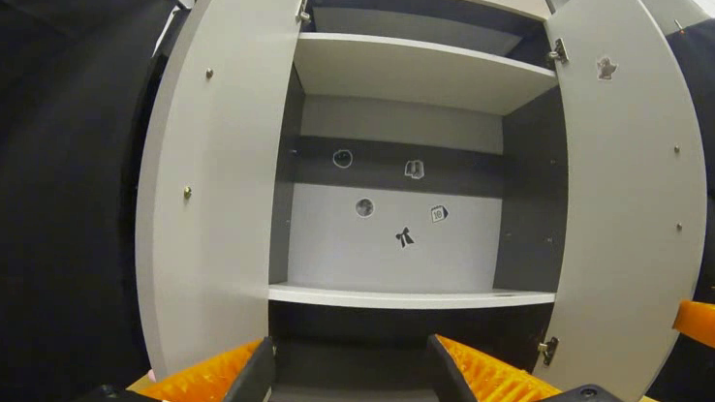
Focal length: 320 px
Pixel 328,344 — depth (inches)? Pixel 328,344 sits about 24.1 in away.
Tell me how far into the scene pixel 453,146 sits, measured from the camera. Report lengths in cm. I'd say 65.4 cm.
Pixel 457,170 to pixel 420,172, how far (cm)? That's roughly 8.6 cm.
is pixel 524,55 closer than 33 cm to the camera nope
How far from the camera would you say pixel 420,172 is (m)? About 0.652 m from the camera.
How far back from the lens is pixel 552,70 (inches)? 16.5 in, roughly.
